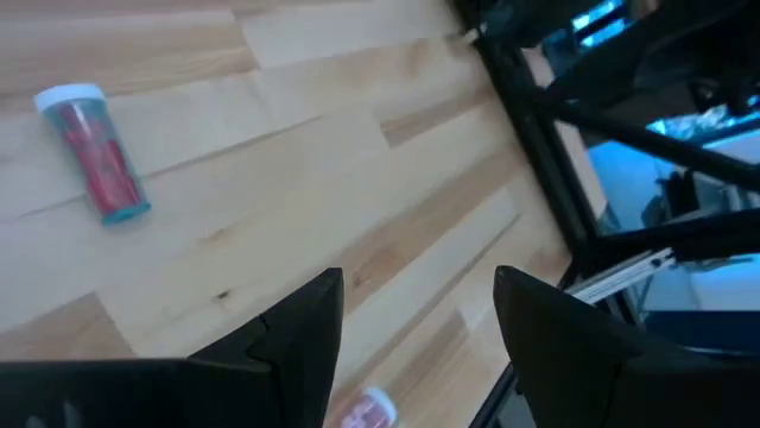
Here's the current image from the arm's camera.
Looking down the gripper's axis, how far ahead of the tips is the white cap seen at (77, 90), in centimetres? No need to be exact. Roughly 8 centimetres ahead of the tips.
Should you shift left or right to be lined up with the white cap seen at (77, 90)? The white cap seen at (77, 90)? left.
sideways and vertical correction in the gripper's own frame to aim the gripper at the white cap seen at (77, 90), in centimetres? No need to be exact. It's 15 centimetres to the left and 5 centimetres up in the gripper's frame.
